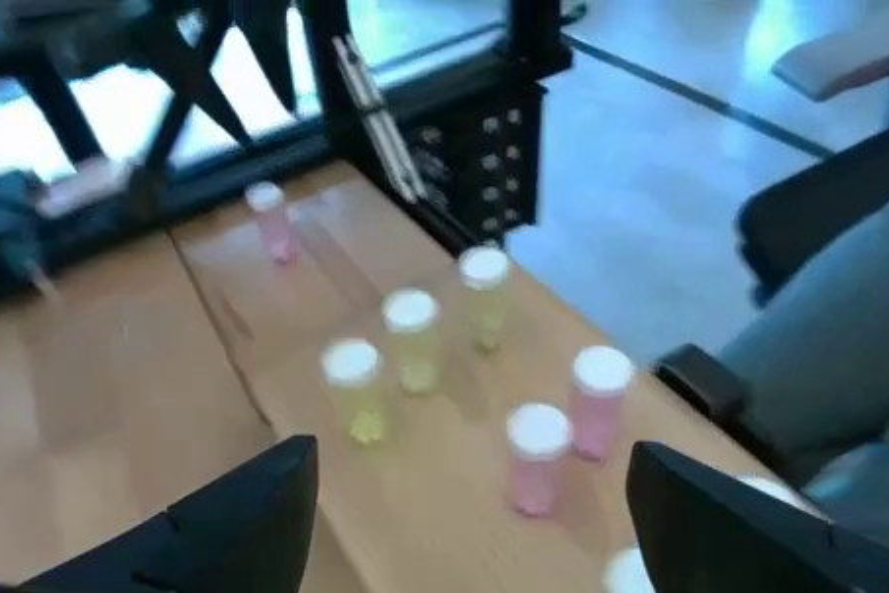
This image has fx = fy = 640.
How far must the end effector travel sideways and vertically to aim directly at the pink white-capped bottle @ <265, 199>?
left by 13.1 centimeters, up by 0.4 centimeters
depth from camera for the pink white-capped bottle @ <265, 199>
50.1 centimeters
